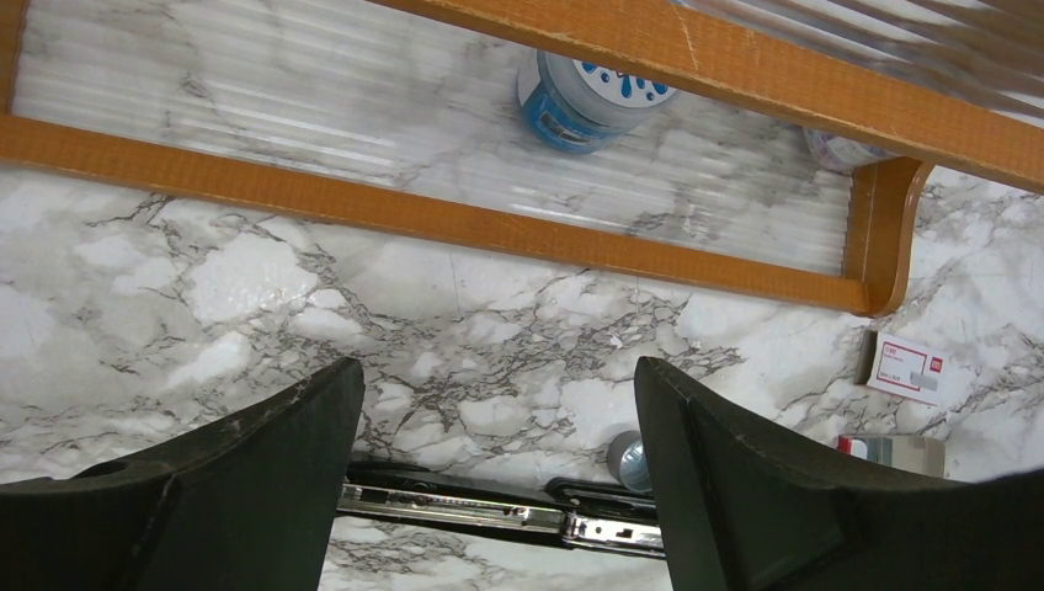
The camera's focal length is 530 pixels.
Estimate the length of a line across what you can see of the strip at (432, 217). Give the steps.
Real span ≈ 2.0 cm
Opposite edges: (428, 239), (436, 199)
Span in pixels = √((436 - 428)² + (239 - 199)²) = 41 px
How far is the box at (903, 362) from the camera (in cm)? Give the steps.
Real span ≈ 3.9 cm
Opposite edges: (895, 394), (910, 341)
Span in pixels = √((910 - 895)² + (394 - 341)²) = 55 px
Depth = focal length · real span / span in pixels = 530 · 3.9 / 55 = 37.6 cm
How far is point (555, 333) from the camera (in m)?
0.308
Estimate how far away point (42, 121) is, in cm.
22.3
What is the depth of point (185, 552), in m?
0.068
